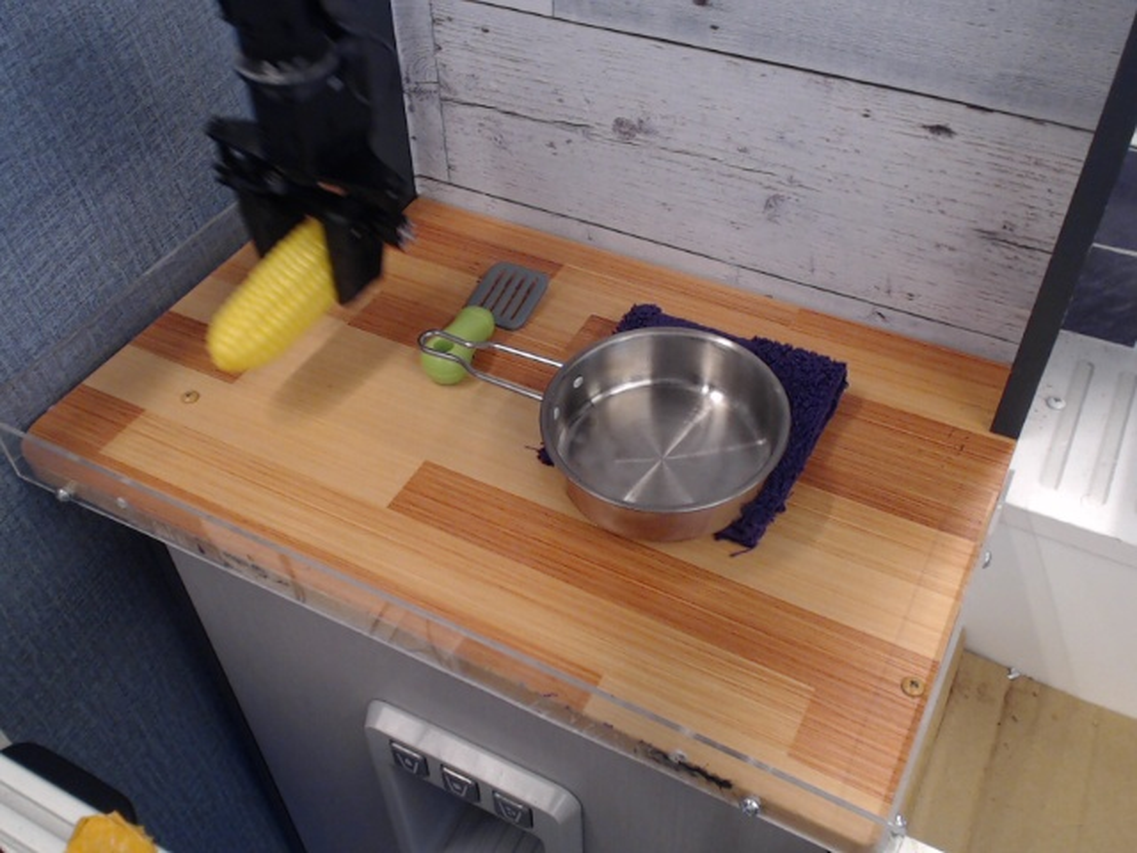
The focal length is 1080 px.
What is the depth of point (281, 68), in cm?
42.3
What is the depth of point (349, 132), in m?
0.463
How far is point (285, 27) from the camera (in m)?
0.411
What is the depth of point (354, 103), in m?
0.459
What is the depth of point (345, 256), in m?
0.470
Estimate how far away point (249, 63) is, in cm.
42.3
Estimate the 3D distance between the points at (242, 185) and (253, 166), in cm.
1.0
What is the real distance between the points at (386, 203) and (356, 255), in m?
0.030
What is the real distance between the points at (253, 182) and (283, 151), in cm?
3.3
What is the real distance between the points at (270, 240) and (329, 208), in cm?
4.3
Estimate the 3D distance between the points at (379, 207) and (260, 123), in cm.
5.9
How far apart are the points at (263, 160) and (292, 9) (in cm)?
7.5
